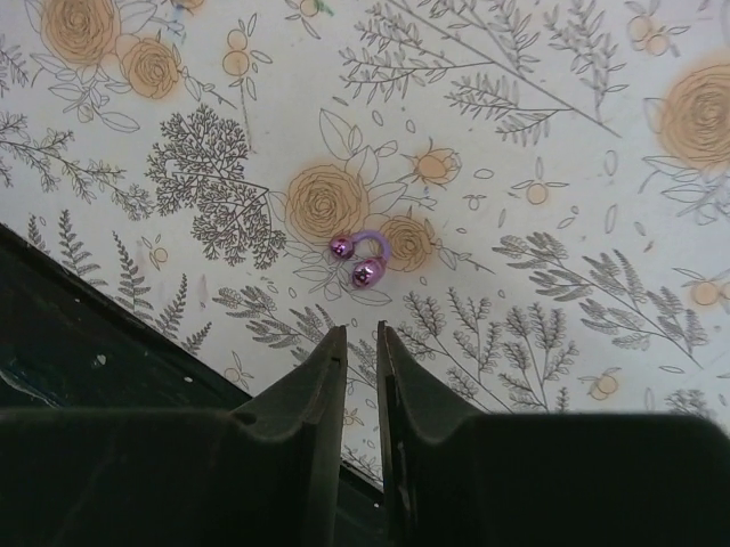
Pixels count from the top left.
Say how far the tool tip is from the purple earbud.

approx. 6.1 centimetres

